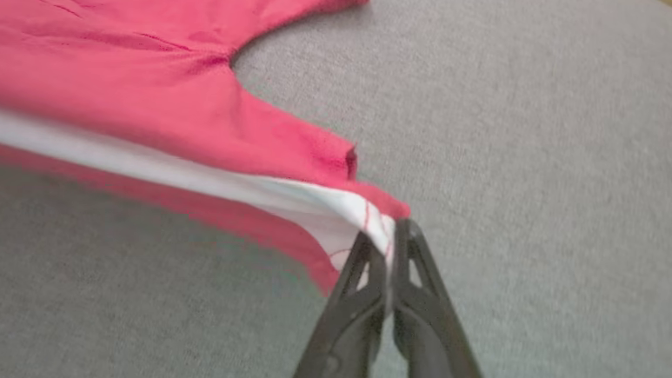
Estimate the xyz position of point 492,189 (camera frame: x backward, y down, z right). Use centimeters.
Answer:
(-23.9, 0.0, 9.0)

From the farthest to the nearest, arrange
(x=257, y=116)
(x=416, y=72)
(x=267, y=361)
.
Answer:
1. (x=416, y=72)
2. (x=257, y=116)
3. (x=267, y=361)

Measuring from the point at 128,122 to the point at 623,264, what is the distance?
10.44 inches

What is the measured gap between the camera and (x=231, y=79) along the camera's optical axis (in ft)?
0.809

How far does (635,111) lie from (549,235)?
0.140 metres

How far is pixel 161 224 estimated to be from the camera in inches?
8.53

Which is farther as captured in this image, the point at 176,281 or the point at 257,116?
the point at 257,116

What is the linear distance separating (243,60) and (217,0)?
4.7cm

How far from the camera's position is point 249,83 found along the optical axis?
0.256 metres

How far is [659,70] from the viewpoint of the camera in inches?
12.62

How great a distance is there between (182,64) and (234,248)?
10.7 cm

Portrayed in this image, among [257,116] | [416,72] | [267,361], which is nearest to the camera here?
[267,361]

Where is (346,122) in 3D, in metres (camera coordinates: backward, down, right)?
(-0.250, -0.038, 0.006)

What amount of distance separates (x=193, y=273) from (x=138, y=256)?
26 millimetres

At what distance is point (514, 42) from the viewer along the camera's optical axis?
0.305 metres

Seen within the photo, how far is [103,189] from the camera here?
8.70 inches

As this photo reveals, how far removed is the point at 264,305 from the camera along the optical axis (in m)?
0.203

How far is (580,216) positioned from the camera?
238 mm

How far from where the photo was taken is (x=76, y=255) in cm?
20.7

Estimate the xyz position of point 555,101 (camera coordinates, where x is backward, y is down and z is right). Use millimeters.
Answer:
(-280, -60, 150)

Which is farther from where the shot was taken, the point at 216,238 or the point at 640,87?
the point at 640,87

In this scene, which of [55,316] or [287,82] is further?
[287,82]

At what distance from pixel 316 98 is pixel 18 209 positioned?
157 mm
